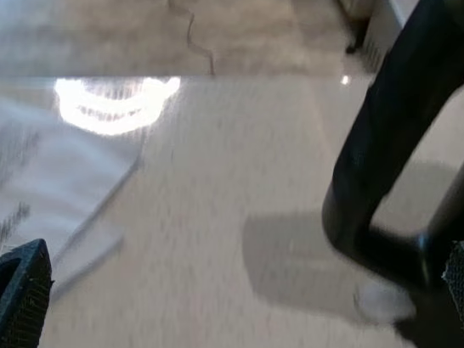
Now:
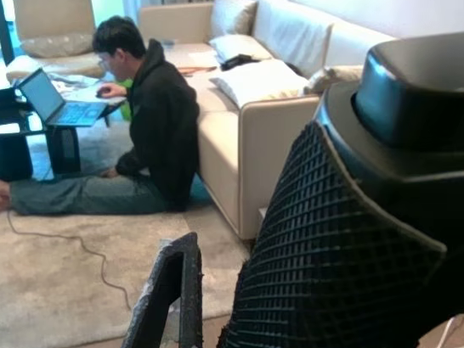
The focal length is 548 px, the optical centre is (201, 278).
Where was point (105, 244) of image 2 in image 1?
[195, 4]
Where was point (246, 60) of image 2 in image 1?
out of view
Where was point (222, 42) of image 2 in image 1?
out of view
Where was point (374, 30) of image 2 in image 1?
out of view
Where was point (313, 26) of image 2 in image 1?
out of view
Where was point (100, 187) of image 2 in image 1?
out of view
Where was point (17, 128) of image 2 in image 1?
out of view
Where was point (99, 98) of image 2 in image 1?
out of view
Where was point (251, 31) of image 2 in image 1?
out of view
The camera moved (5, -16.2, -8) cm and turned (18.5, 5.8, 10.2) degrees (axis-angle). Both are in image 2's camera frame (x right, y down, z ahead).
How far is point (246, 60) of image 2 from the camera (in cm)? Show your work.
In image 1: out of view, so can't triangulate
Estimated depth ~ 294.8 cm
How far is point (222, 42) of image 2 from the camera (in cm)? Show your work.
In image 1: out of view, so can't triangulate
Estimated depth ~ 325.9 cm
